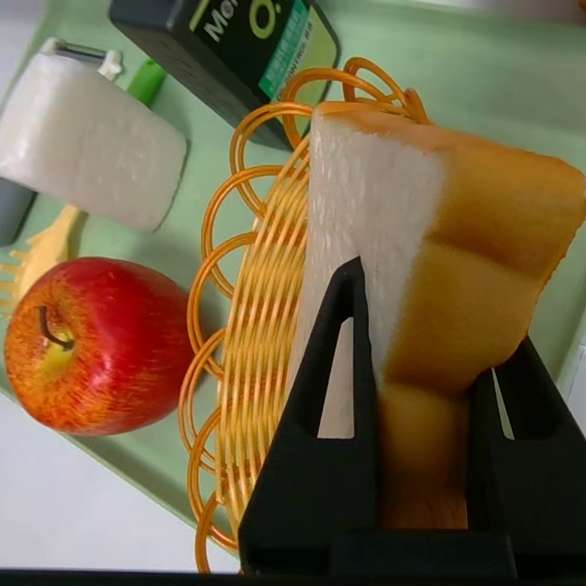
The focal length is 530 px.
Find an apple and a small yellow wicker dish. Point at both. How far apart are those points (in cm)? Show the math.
Apple: at (98, 355), depth: about 20.4 cm
Small yellow wicker dish: at (264, 298), depth: about 20.9 cm
Offset across the image: about 6.7 cm
Depth offset = 20.9 - 20.4 = 0.5 cm
Distance = sqrt(offset across the image^2 + depth offset^2) = sqrt(6.7^2 + 0.5^2) = 6.7 cm
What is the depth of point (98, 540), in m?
0.268
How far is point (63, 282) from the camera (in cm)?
21.1
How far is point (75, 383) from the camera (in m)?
0.204
